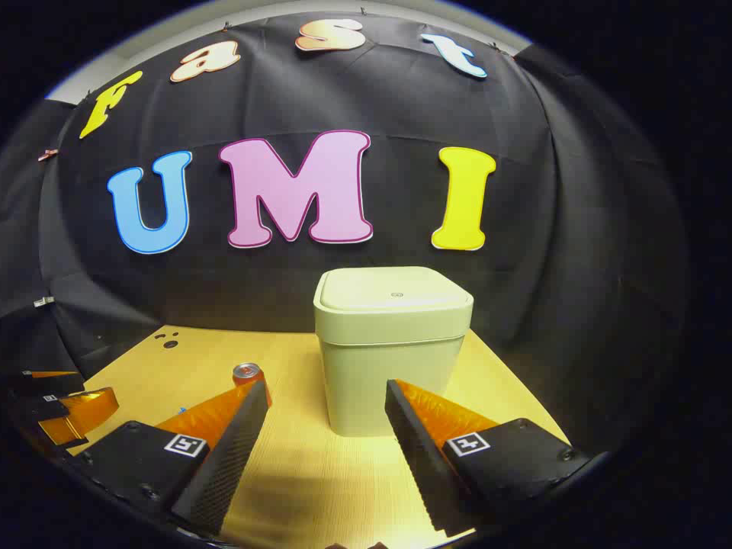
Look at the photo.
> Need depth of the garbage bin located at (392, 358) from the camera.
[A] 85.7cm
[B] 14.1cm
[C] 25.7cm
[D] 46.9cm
[C]
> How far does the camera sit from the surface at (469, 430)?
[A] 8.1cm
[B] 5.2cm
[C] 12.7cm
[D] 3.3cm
[A]
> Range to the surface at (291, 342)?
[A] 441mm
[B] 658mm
[B]
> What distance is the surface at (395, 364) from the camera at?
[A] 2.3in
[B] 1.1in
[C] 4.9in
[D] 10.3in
[D]
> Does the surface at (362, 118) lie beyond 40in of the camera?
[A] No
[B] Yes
[A]
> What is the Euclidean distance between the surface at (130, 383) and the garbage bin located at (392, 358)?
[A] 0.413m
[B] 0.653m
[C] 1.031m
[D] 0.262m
[B]
